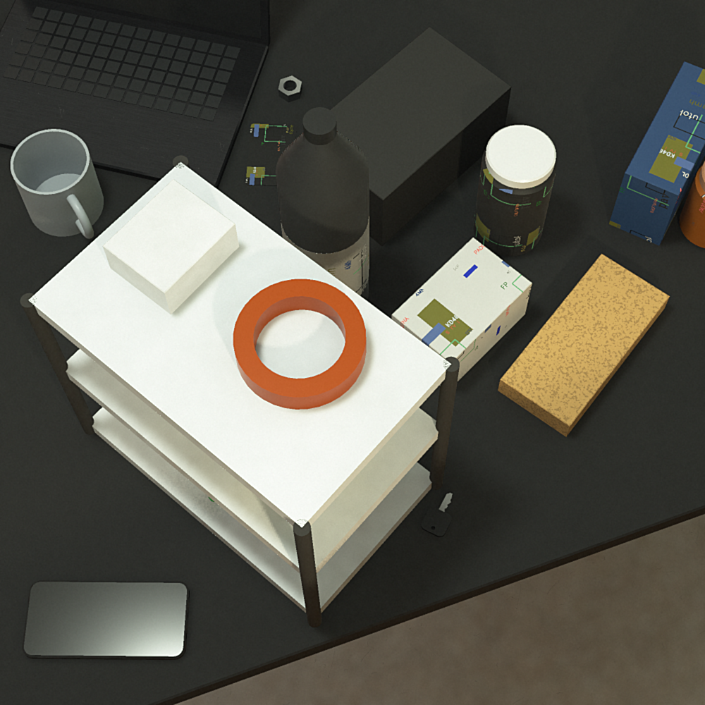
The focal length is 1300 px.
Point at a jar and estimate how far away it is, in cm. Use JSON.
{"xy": [514, 189], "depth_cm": 133.4}
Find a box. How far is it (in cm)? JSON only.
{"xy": [583, 344], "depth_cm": 137.0}
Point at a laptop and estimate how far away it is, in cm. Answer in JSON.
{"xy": [134, 78], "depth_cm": 155.3}
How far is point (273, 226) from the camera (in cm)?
147.3
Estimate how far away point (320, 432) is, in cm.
105.7
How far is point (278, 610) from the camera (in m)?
1.28
